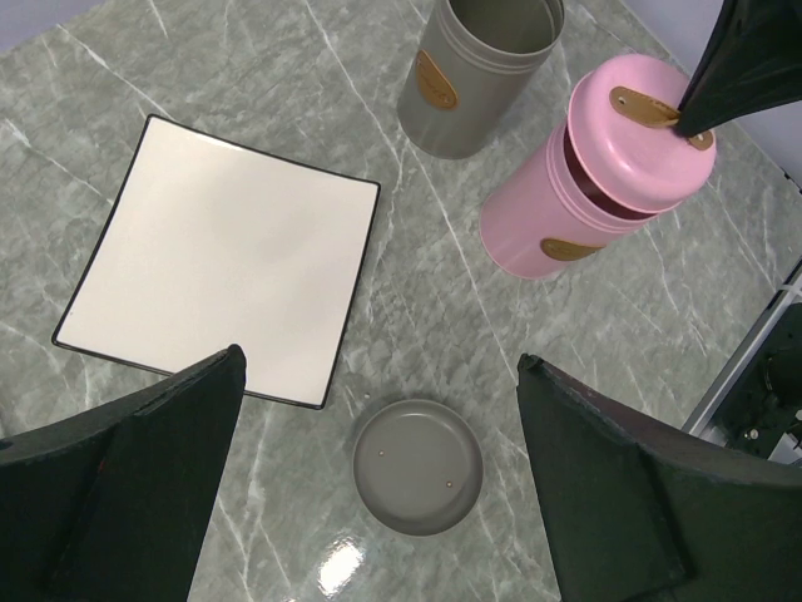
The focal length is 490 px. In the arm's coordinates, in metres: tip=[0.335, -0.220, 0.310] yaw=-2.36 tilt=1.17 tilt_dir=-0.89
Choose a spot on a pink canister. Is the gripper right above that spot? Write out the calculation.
Pink canister: pixel (610, 169)
Going straight down, the gripper lands at: (315, 415)
Error right in the image: about 0.165 m
Error up in the image: about 0.146 m
Image right, in the arm's axes = (cos(yaw), sin(yaw)) = (cos(-2.36), sin(-2.36)) = (-0.710, -0.704)
Image up, in the arm's axes = (-sin(yaw), cos(yaw)) = (0.704, -0.710)
Move = error right * image right + error up * image up = 0.165 * (-0.710, -0.704) + 0.146 * (0.704, -0.710) = (-0.014, -0.220) m
Goal = tip + move = (0.335, -0.220) + (-0.014, -0.220) = (0.321, -0.440) m
Length of the move = sqrt((-0.014)^2 + (-0.220)^2) = 0.220 m
Lined up (within 0.02 m)? 0.220 >= 0.02, so no
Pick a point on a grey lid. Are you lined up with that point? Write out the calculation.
Grey lid: pixel (419, 469)
Going straight down, the gripper lands at: (315, 415)
Error right in the image: about 0.091 m
Error up in the image: about -0.044 m
Image right, in the arm's axes = (cos(yaw), sin(yaw)) = (cos(-2.36), sin(-2.36)) = (-0.710, -0.704)
Image up, in the arm's axes = (-sin(yaw), cos(yaw)) = (0.704, -0.710)
Move = error right * image right + error up * image up = 0.091 * (-0.710, -0.704) + (-0.044) * (0.704, -0.710) = (-0.096, -0.033) m
Goal = tip + move = (0.335, -0.220) + (-0.096, -0.033) = (0.239, -0.253) m
Length of the move = sqrt((-0.096)^2 + (-0.033)^2) = 0.102 m
Lined up (within 0.02 m)? 0.102 >= 0.02, so no
